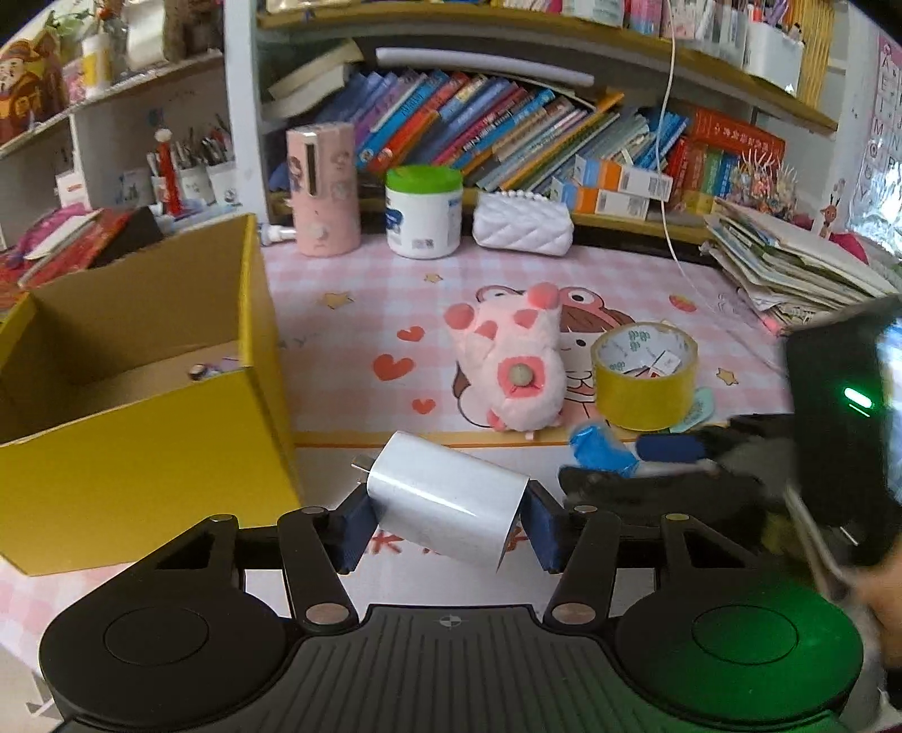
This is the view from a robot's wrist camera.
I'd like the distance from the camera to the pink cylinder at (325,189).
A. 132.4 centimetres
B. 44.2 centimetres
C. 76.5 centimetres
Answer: B. 44.2 centimetres
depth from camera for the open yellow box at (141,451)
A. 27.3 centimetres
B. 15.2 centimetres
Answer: B. 15.2 centimetres
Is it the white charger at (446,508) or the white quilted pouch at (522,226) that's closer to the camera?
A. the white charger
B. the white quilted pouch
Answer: A. the white charger
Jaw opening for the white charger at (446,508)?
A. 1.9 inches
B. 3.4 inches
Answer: A. 1.9 inches
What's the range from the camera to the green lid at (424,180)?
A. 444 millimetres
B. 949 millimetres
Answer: A. 444 millimetres
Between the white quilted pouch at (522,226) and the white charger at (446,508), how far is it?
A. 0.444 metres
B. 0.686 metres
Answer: A. 0.444 metres
